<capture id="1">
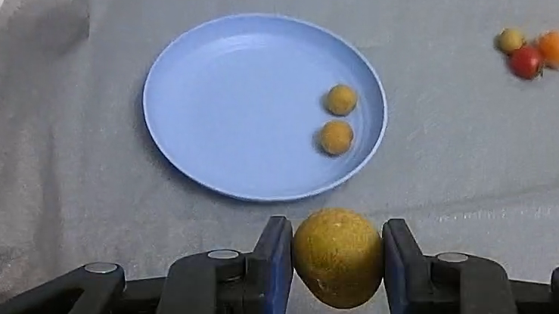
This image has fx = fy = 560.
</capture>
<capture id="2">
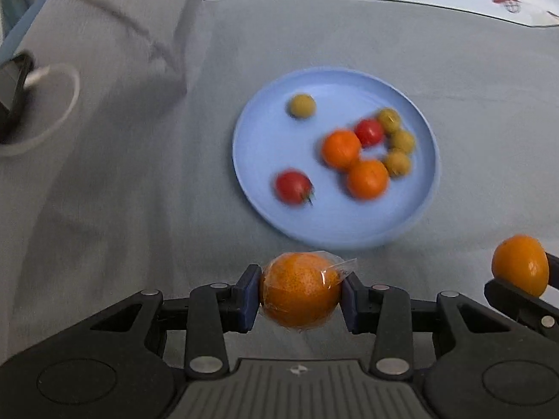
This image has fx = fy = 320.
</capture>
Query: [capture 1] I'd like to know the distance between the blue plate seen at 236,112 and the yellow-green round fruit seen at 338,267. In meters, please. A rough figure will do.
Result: 0.33
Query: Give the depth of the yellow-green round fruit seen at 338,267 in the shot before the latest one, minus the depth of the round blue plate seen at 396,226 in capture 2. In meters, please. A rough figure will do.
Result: -0.14
